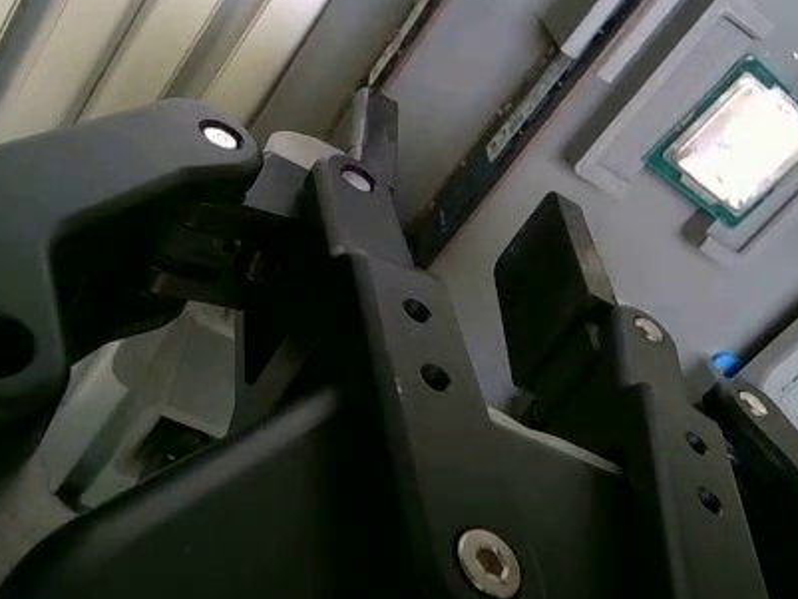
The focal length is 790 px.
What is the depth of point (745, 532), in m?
0.084
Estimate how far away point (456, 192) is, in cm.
20.6
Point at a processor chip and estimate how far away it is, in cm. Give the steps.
Position in the image: (747, 136)
Edges: (688, 196), (791, 94)
Span in the image = sqrt((791 - 688)**2 + (196 - 94)**2) = 145 px
True span ~ 3.6 cm
Depth = focal length * true span / span in the image = 790 * 3.6 / 145 = 19.6 cm
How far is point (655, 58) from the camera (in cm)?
19.5
